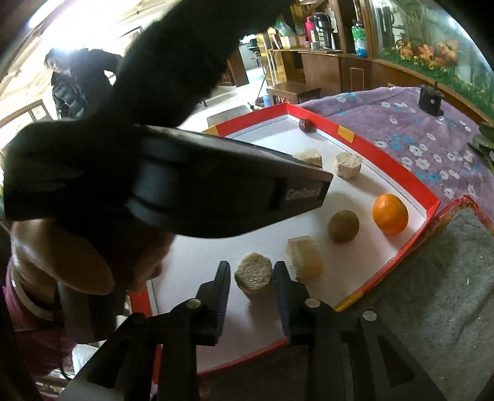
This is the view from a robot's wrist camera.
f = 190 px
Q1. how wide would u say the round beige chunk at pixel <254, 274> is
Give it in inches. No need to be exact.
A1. 1 inch

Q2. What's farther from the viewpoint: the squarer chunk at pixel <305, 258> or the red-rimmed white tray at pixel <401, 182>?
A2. the red-rimmed white tray

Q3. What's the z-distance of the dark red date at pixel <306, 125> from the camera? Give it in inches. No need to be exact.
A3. 9 inches

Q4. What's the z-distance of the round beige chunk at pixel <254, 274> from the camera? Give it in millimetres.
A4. 116 millimetres

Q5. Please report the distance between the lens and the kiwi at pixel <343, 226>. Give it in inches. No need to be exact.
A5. 5 inches

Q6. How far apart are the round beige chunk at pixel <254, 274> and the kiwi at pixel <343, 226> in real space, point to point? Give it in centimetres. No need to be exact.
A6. 7 centimetres

